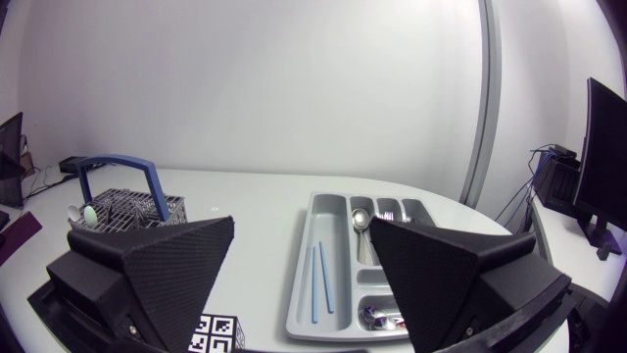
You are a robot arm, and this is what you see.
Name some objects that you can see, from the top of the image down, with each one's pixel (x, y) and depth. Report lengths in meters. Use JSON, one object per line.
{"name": "metal spoon", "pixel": [361, 218], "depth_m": 0.494}
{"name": "gray cutlery tray", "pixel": [355, 285], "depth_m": 0.281}
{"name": "black and white marker cube", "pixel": [214, 333], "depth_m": 0.178}

